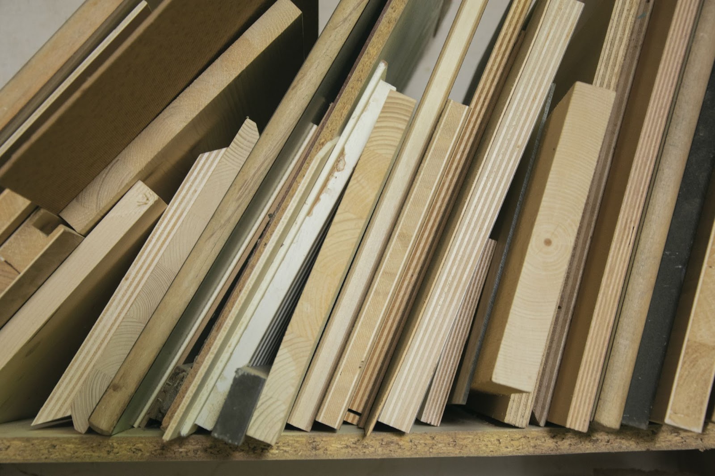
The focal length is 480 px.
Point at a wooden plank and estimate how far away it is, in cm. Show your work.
Position in the image: (345, 252)
Edges: (296, 426), (393, 91)
Apparent size = √((393 − 296)² + (426 − 91)²) = 349 px
Actual size ≈ 24.0 cm
Depth = focal length × actual size / apparent size = 480 × 24.0 / 349 = 33.0 cm
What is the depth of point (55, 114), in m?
0.291
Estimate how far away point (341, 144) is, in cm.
33.4
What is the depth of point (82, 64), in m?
0.314
